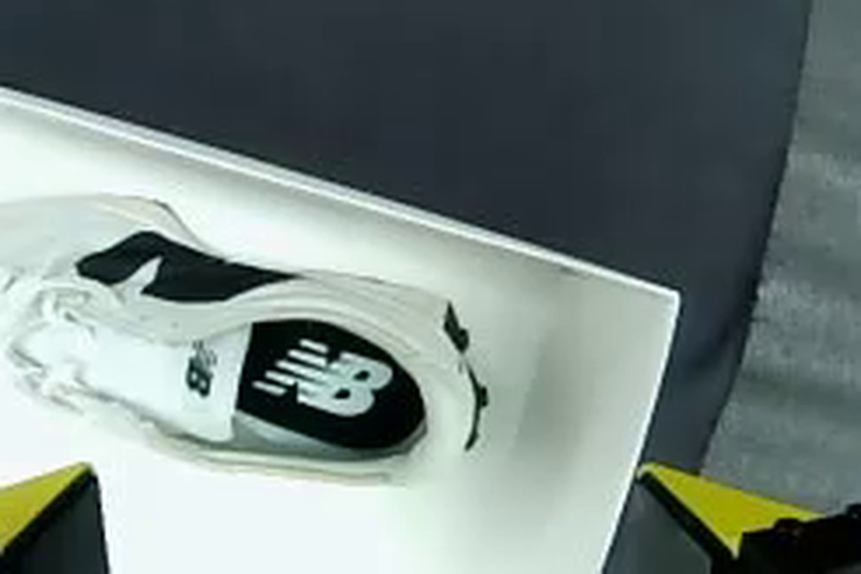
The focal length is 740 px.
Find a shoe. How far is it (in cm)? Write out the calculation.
Position in the image: (92, 302)
Edges: (157, 442), (219, 256)
Size in the image = √((219 − 157)² + (442 − 256)²) = 196 px
True size ≈ 8.4 cm
Distance from the camera = focal length × true size ÷ size in the image = 740 × 8.4 ÷ 196 = 31.7 cm
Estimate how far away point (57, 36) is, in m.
0.382
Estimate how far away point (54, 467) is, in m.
0.366
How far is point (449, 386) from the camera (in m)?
0.284
